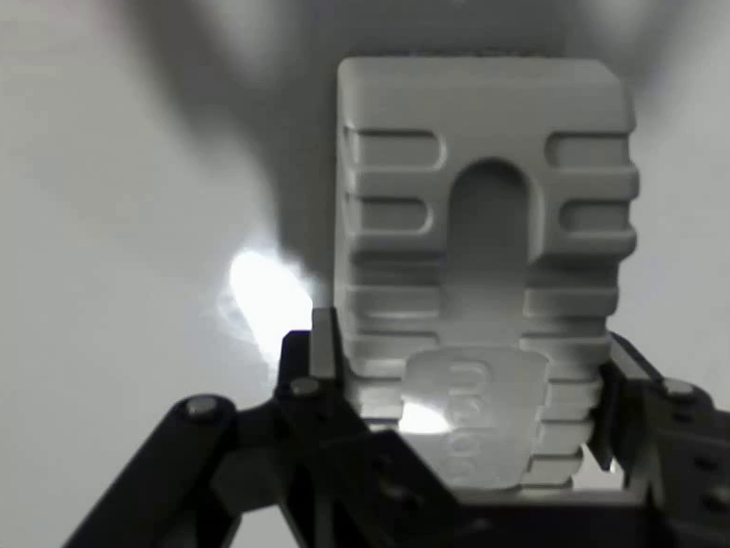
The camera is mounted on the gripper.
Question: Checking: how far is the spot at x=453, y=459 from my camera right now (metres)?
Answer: 0.148 m from the camera.

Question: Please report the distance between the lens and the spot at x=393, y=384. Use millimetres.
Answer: Estimated at 138 mm.

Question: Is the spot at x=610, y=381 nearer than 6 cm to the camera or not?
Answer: No

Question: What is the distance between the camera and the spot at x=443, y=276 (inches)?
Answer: Maybe 5.1 in.

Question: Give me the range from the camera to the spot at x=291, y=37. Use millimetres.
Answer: About 140 mm.

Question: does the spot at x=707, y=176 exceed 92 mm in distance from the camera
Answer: Yes

